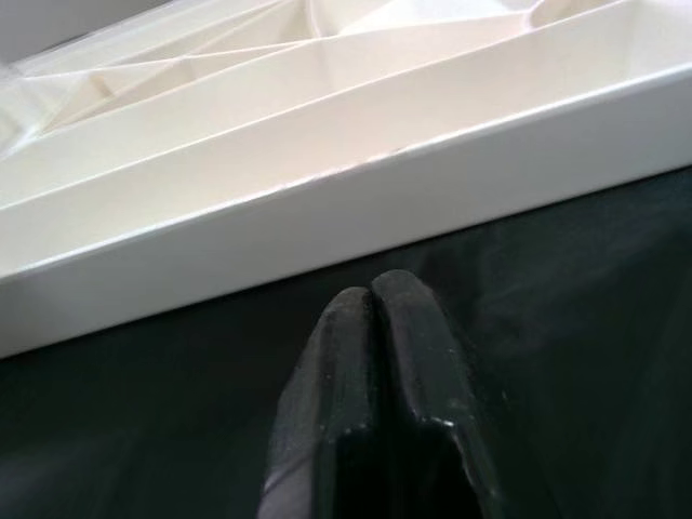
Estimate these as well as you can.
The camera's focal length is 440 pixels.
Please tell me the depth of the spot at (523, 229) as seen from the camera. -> 128mm
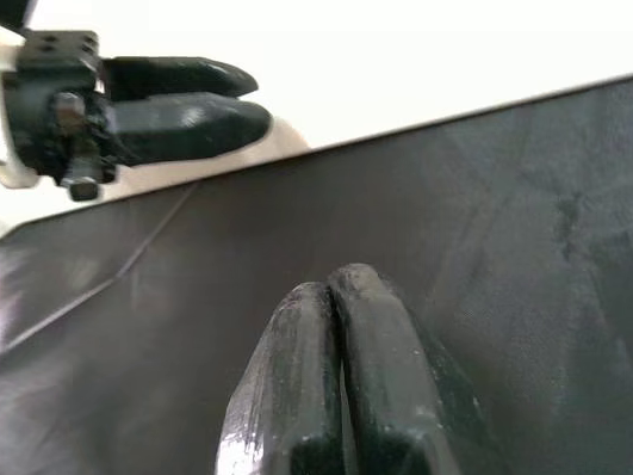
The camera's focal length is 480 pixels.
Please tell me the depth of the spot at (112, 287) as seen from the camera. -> 267mm
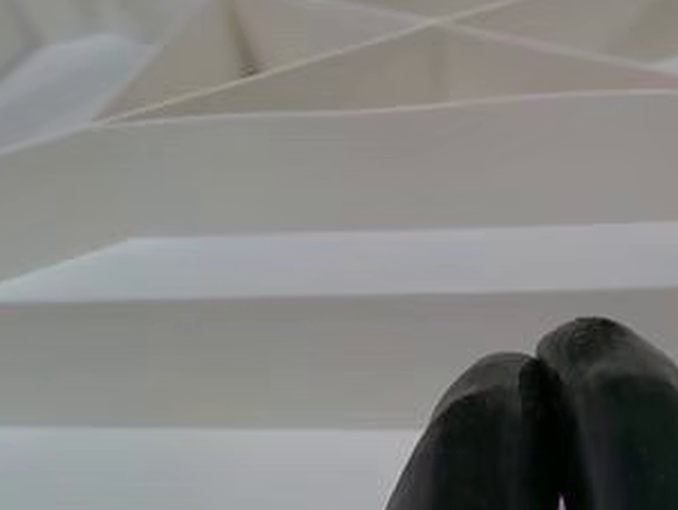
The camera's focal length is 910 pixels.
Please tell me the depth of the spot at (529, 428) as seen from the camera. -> 75mm
